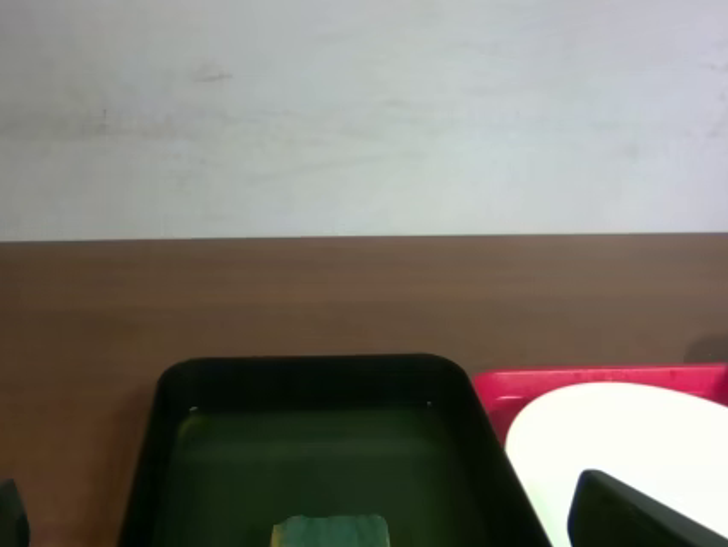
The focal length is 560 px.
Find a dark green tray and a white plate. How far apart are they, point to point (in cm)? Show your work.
Dark green tray: pixel (313, 436), depth ≈ 34.2 cm
White plate: pixel (720, 467), depth ≈ 32.2 cm
Offset in the image plane ≈ 23.9 cm
Depth offset = 34.2 - 32.2 = 2.0 cm
Distance = √(offset in the image plane² + depth offset²) = √(23.9² + 2.0²) = 24.0 cm
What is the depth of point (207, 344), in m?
0.44
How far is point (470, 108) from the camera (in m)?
0.57
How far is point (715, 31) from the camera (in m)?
0.55
